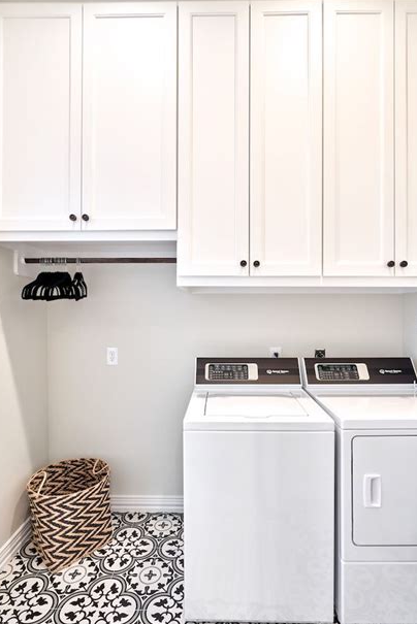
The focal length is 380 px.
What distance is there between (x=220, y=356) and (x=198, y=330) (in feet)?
0.66

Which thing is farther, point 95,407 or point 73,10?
point 95,407

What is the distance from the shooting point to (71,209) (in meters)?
1.77

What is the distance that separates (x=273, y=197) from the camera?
5.72ft

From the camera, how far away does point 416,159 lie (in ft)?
5.66

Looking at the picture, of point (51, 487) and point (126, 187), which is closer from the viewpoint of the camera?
point (126, 187)

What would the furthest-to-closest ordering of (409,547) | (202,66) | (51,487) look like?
(51,487) > (202,66) > (409,547)

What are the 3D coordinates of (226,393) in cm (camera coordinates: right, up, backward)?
(10, -44, -204)

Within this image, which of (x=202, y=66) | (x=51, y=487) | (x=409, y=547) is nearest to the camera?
(x=409, y=547)

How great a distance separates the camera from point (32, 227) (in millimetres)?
1776

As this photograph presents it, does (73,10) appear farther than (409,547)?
Yes

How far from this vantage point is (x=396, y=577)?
1.46m

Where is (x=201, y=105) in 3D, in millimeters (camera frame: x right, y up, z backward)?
(-30, 946, -1736)

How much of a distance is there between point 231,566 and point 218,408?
61cm

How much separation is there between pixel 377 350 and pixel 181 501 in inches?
58.6

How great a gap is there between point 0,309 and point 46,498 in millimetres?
950

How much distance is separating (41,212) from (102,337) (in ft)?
2.67

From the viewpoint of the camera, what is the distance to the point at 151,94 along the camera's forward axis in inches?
68.9

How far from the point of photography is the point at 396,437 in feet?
4.83

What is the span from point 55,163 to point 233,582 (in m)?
1.95

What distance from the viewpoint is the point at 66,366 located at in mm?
2300

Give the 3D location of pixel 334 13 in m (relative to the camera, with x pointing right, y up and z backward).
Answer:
(0.57, 1.35, -1.71)

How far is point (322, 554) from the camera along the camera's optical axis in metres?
1.48
